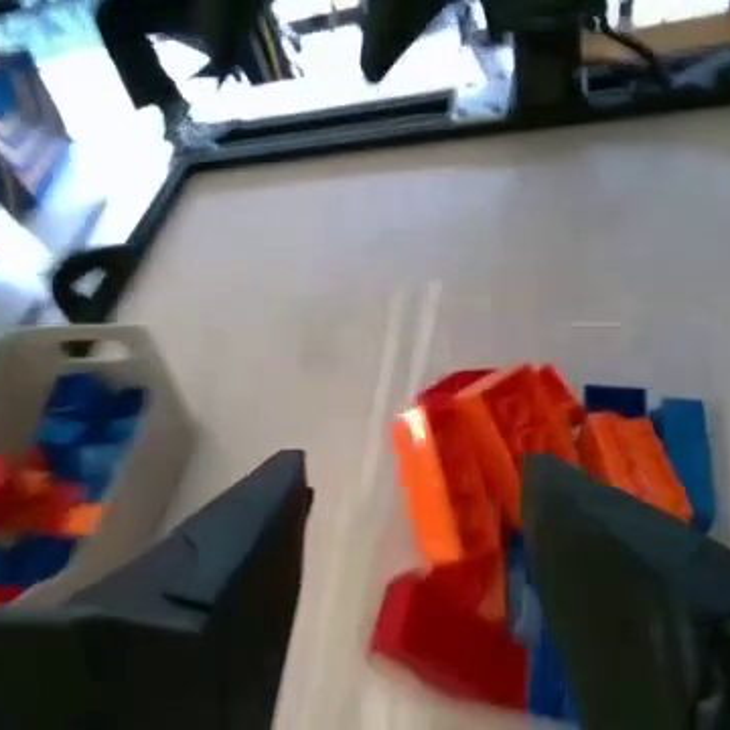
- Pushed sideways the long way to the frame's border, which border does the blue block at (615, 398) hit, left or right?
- Left
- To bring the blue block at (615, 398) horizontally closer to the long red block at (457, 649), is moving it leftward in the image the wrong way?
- No
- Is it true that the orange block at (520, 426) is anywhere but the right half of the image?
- No
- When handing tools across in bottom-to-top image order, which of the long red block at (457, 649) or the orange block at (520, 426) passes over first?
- The long red block
